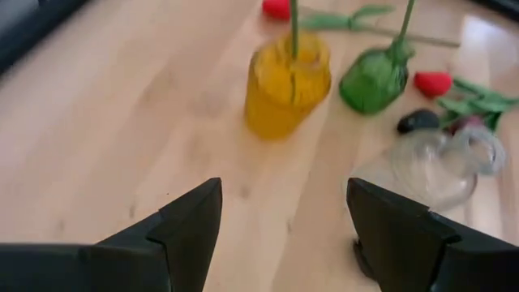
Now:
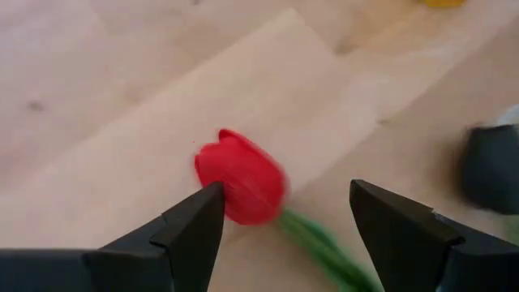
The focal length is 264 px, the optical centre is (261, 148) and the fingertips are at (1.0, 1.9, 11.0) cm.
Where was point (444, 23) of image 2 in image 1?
[289, 151]
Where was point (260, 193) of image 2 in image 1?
out of view
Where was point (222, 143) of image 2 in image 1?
out of view
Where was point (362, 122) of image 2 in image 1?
[280, 238]
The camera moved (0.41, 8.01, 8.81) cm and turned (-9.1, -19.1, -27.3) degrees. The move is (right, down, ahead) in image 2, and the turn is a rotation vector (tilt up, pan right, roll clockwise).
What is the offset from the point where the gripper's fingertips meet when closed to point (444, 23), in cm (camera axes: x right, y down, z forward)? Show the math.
Match in image 1: (289, 151)
Lens distortion: small
With the camera's turn undone = (289, 151) rotated by (9.1, 19.1, 27.3) degrees = (387, 144)
Shift in y = 144 - 23 = 121 px
Pixels from centre = 144 - 148 = -4 px
Depth = (focal length * move down - pixels from centre * move ahead) / shift = (264 * 8.01 - (-4) * 8.81) / 121 = (2114.64 - (-35.24)) / 121 = 2149.88 / 121 = 17.8 cm
Right of the camera: about 12.6 cm
Down from the camera: about -8.6 cm
Offset = (right, down, depth) - fingertips = (12.6, -8.6, 17.8) - (1.0, 1.9, 11.0) = (11.6, -10.5, 6.8) cm
Between the fingers? no
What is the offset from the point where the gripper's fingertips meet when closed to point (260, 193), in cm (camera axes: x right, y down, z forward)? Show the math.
Match in image 1: out of view, so can't triangulate
Estimated depth: about 11.6 cm
Right of the camera = (x - centre x) * depth / focal length = (260 - 261) * 11.6 / 264 = 0.0 cm
Down from the camera = (y - centre y) * depth / focal length = (193 - 148) * 11.6 / 264 = 2.0 cm
Offset = (right, down, depth) - fingertips = (0.0, 2.0, 11.6) - (1.0, 1.9, 11.0) = (-1.0, 0.1, 0.6) cm
Between the fingers? maybe
